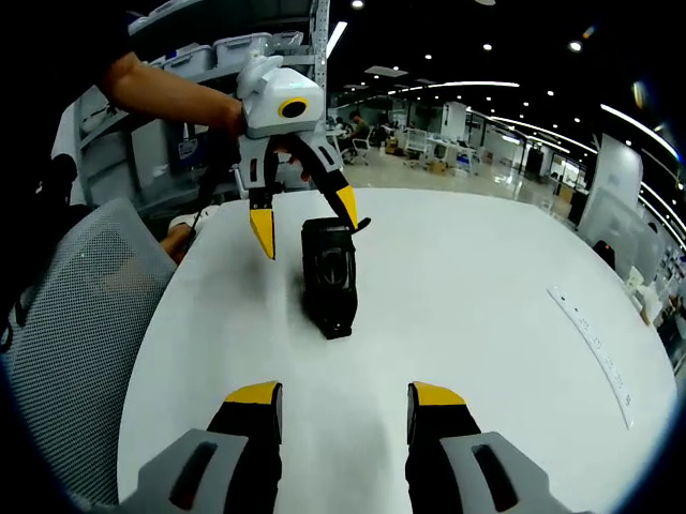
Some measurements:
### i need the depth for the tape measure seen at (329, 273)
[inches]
roughly 7.4 inches

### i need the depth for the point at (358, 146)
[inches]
roughly 156.8 inches

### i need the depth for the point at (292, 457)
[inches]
roughly 4.6 inches

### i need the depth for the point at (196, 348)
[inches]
roughly 7.2 inches

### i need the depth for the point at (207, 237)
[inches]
roughly 14.2 inches

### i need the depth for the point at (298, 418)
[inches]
roughly 5.7 inches

